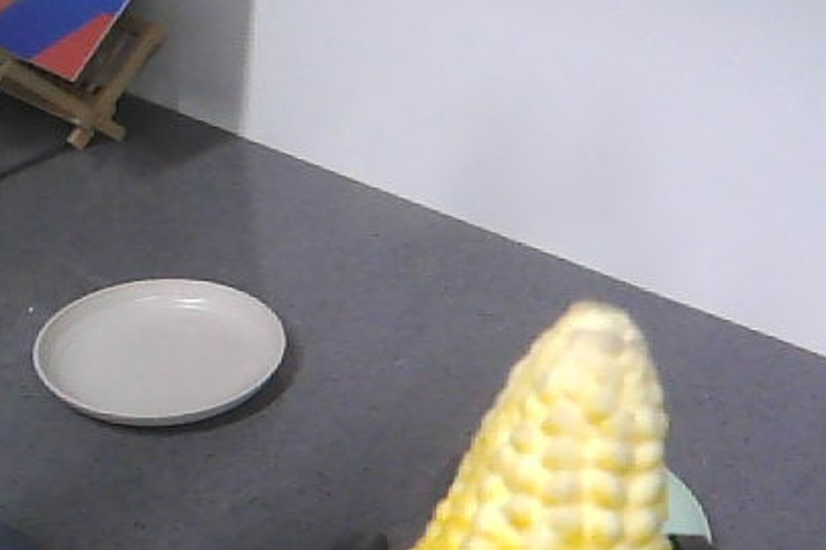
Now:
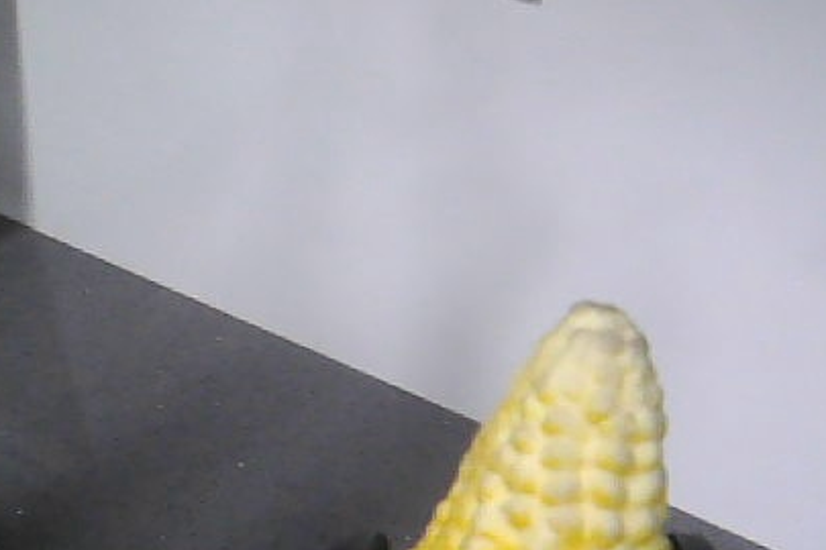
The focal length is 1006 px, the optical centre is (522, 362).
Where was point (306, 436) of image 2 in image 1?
[493, 286]
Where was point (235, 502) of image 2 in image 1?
[451, 325]
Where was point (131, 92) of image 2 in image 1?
[348, 19]
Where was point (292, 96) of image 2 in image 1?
[489, 16]
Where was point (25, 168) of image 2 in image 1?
[244, 86]
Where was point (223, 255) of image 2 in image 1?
[412, 152]
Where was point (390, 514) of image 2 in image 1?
hidden
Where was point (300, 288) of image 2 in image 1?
[477, 177]
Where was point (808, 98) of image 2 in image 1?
out of view
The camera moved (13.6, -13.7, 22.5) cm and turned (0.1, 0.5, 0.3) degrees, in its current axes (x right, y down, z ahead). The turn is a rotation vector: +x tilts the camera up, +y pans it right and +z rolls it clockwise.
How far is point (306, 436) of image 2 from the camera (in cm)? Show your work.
Match in image 1: (493, 286)
Lens distortion: small
Without the rotation = (493, 286) rotated by (-0.1, -0.5, -0.3) degrees = (484, 288)
Disparity in x = 484 - 306 = 178 px
Pixels from centre = 484 - 522 = -38 px
Depth = (focal length * move right - pixels from centre * move ahead) / disparity = (1006 * 13.6 - (-38) * 22.5) / 178 = (13681.6 - (-855)) / 178 = 14536.6 / 178 = 81.7 cm
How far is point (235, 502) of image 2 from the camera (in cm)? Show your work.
Match in image 1: (451, 325)
Lens distortion: small
Without the rotation = (451, 325) rotated by (-0.1, -0.5, -0.3) degrees = (442, 327)
Disparity in x = 442 - 235 = 207 px
Pixels from centre = 442 - 522 = -80 px
Depth = (focal length * move right - pixels from centre * move ahead) / disparity = (1006 * 13.6 - (-80) * 22.5) / 207 = (13681.6 - (-1800)) / 207 = 15481.6 / 207 = 74.8 cm
